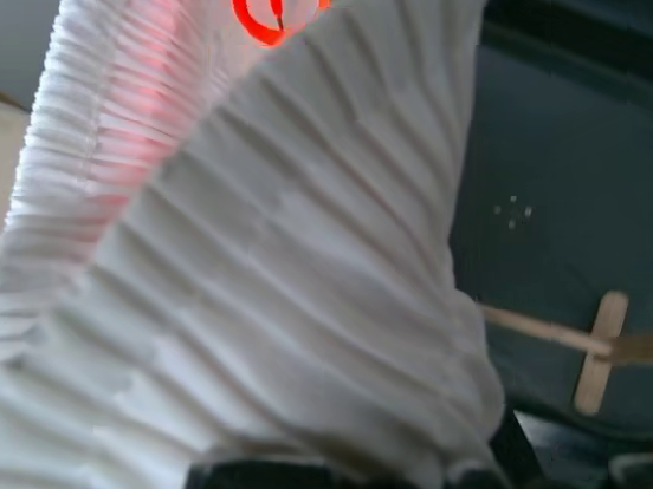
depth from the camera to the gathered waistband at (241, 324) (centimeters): 6.7
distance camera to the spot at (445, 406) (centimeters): 7.2
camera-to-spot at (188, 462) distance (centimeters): 6.6
